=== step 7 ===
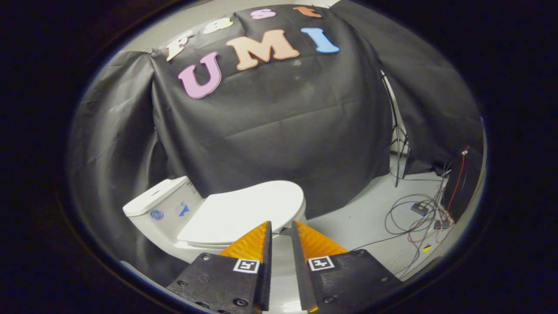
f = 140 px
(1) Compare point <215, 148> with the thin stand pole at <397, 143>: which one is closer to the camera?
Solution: Looking at point <215, 148> and the thin stand pole at <397, 143>, the camera sits closer to point <215, 148>.
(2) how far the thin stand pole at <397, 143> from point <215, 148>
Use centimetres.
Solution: In the real scene, the thin stand pole at <397, 143> and point <215, 148> are separated by 129.4cm, point to point.
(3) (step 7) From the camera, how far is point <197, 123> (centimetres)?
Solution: The camera sees point <197, 123> at a depth of 62.1cm.
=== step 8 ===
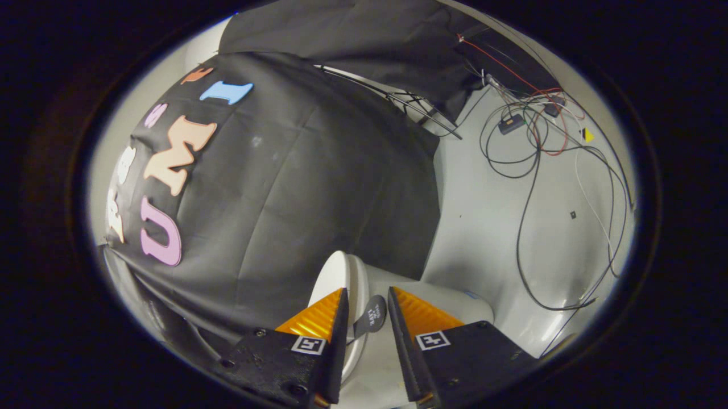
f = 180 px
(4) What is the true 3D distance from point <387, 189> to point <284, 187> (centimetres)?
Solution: Measured in 3D, the distance from point <387, 189> to point <284, 187> is 34.7cm.
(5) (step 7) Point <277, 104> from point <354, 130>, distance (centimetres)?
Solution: Taking depth into account, point <277, 104> and point <354, 130> are 44.2cm apart.
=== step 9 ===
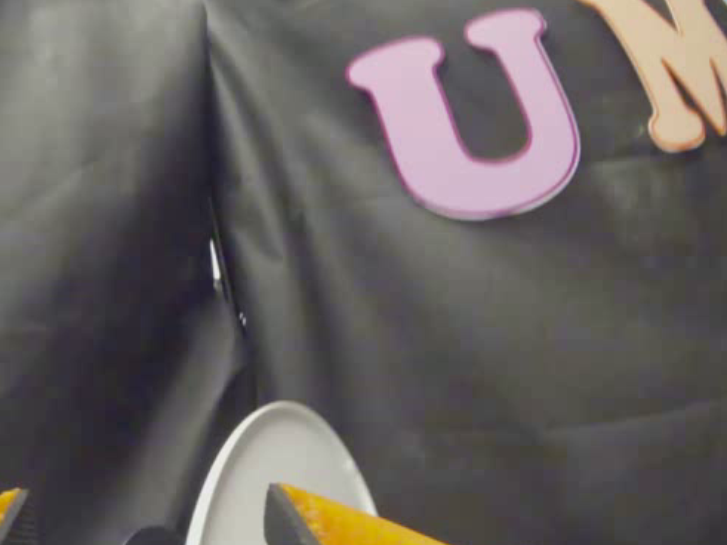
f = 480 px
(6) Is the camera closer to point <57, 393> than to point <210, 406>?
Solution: Yes
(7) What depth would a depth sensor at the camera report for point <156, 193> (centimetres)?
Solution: The camera depth at point <156, 193> is 50.8cm.
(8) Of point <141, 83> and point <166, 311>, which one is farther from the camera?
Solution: For point <166, 311> versus point <141, 83>, the deeper object is point <141, 83>.
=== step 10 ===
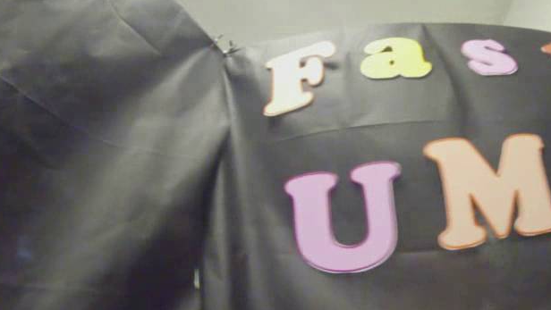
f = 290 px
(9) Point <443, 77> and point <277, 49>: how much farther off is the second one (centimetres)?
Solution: Subtracting the depth of point <443, 77> from that of point <277, 49> gives 44.3cm.
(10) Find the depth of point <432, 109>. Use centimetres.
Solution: Point <432, 109> appears at a camera distance of 74.9cm.
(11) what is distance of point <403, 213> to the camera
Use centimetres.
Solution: The camera depth at point <403, 213> is 61.4cm.
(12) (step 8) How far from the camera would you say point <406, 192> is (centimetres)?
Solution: Point <406, 192> is at a depth of 66.6cm.
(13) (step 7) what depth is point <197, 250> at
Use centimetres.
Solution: The distance between the camera and point <197, 250> comes out to 26.0cm.
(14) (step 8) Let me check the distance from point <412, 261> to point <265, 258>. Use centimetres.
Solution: Between point <412, 261> and point <265, 258>, the distance is 51.2cm.
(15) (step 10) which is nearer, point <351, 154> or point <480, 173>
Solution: Out of point <351, 154> and point <480, 173>, closest to the camera is point <480, 173>.
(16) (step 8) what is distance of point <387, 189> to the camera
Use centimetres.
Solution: The distance between the camera and point <387, 189> comes out to 64.2cm.
